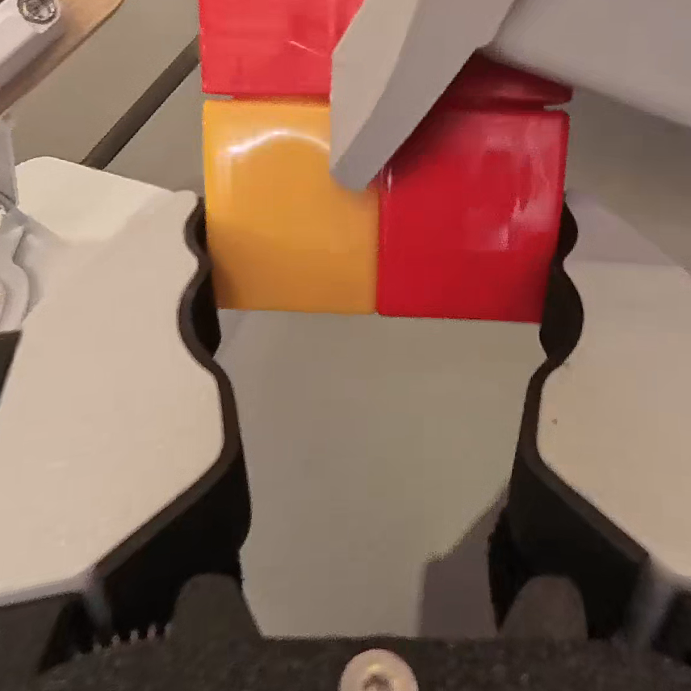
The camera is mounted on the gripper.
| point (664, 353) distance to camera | 8.4 cm |
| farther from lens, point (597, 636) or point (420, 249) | point (420, 249) |
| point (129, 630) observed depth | 7.3 cm |
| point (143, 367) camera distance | 8.7 cm |
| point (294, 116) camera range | 10.4 cm |
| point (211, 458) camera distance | 7.6 cm |
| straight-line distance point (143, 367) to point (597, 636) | 6.1 cm |
